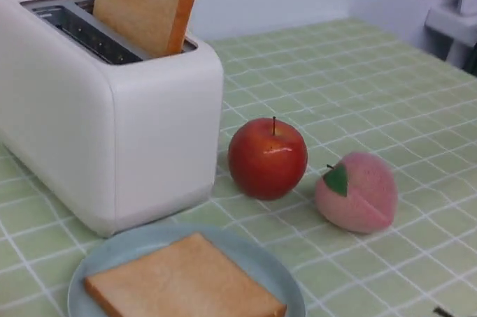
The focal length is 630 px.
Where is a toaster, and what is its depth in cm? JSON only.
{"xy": [105, 112], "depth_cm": 47.0}
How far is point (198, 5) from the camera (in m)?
0.940
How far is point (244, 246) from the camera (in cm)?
55.8
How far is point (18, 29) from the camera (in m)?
0.526
